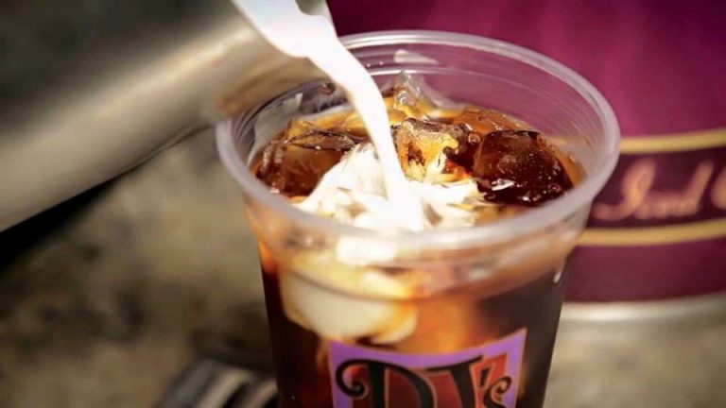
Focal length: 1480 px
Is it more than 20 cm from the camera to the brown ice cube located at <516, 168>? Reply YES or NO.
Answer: YES.
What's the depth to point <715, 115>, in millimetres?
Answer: 377 mm.
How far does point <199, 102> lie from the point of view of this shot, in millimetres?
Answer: 322 mm.
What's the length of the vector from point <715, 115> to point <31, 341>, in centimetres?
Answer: 20.2 cm.
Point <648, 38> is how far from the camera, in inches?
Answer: 14.4 in.
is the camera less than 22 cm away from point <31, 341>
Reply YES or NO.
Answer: NO.
